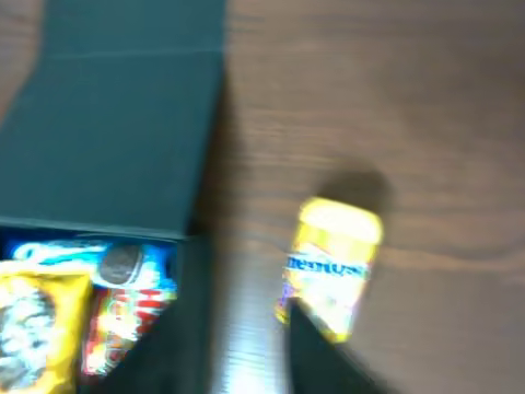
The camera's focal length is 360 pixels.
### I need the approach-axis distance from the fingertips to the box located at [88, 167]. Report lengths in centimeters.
About 18.7 centimeters

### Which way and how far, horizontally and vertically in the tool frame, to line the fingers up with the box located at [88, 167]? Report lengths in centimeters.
Left by 10.9 centimeters and down by 2.4 centimeters

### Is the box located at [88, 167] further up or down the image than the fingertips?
Up

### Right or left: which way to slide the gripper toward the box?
Left

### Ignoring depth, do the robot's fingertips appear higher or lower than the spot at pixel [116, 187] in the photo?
Lower

